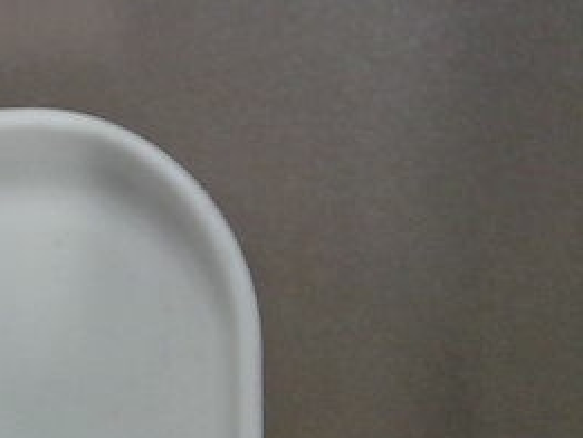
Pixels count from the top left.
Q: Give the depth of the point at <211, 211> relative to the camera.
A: It's about 15.9 cm away.
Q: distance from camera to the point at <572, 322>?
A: It's about 16.5 cm away.
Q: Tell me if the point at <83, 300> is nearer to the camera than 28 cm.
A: yep
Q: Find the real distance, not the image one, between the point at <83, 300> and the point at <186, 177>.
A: Best guess: 2.6 cm.
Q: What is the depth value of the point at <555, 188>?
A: Estimated at 16.6 cm.
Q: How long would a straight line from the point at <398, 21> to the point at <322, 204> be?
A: Estimated: 3.1 cm.
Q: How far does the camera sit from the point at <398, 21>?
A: Depth: 16.8 cm.
